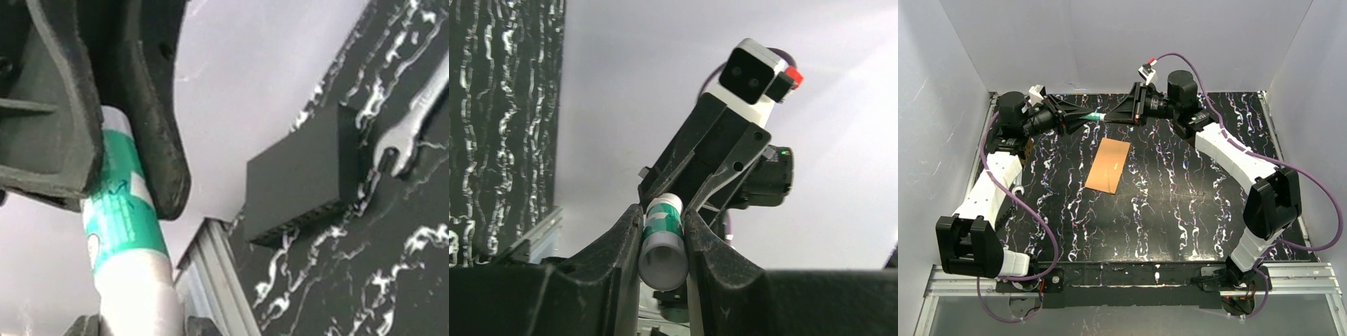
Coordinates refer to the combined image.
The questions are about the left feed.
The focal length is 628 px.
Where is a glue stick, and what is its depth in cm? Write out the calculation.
Position in the image: (125, 225)
Edges: (89, 259), (168, 250)
Apparent span = √((168 − 89)² + (259 − 250)²) = 80 px
True span ≈ 2.0 cm
Depth = focal length × true span ÷ apparent span = 628 × 2.0 ÷ 80 = 15.7 cm
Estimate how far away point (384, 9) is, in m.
0.605
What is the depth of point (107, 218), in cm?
15.8
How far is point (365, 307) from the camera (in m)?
0.546
